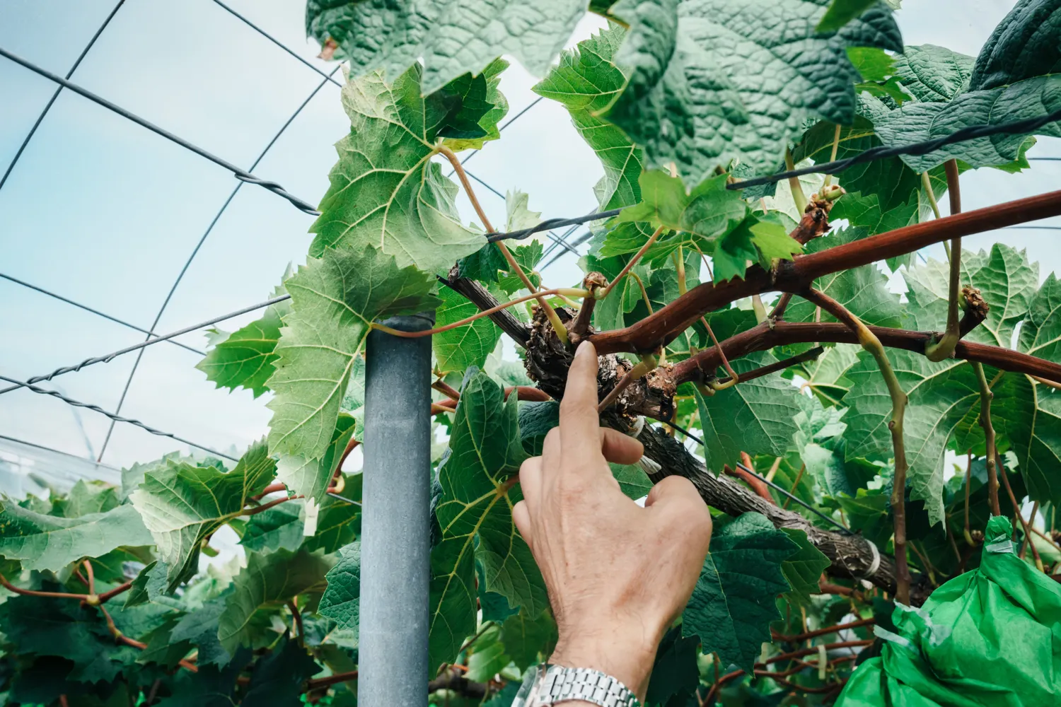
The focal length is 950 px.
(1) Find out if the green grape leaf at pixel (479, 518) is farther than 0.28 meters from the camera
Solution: yep
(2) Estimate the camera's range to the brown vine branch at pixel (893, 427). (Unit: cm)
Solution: 57.8
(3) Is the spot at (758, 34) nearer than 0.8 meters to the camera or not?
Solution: yep
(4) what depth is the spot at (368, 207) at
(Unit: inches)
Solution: 21.9
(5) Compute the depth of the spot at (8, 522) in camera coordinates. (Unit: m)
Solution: 0.847
